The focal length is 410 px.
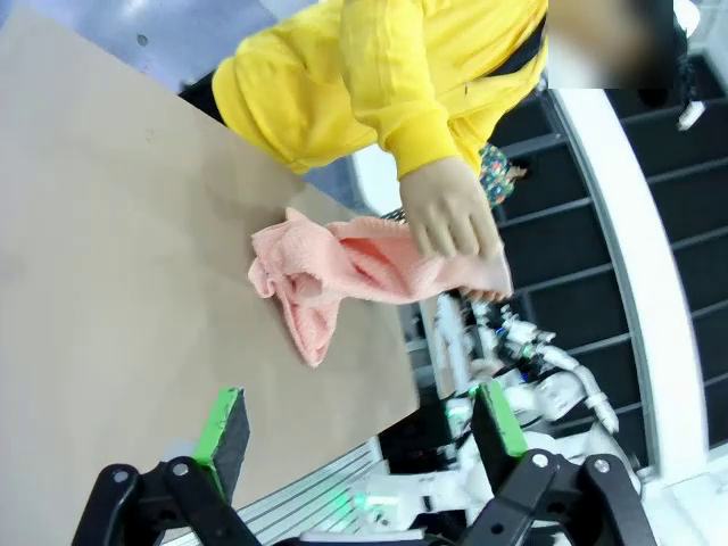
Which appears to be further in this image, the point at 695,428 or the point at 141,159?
the point at 695,428

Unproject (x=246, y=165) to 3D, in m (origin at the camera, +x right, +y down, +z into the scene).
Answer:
(-0.205, -0.200, 0.684)

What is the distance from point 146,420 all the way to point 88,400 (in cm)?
7.4

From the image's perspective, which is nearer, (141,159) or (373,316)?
(141,159)

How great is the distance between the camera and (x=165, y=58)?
1747mm

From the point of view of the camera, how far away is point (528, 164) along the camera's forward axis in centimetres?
310.1

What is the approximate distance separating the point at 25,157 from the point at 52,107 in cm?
7.5

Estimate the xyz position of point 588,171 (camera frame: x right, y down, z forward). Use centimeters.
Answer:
(225.4, -108.7, 361.8)

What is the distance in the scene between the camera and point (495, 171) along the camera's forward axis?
2.932 m

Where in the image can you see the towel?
(342,267)

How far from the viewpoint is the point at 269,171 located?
759mm

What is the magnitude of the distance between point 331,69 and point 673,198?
400.1cm

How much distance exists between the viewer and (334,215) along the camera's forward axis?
3.281 feet

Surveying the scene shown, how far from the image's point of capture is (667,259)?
10.448 feet

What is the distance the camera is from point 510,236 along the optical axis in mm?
4263

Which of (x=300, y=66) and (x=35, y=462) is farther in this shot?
(x=300, y=66)

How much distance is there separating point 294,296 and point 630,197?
3910 mm

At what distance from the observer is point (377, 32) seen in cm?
49.4
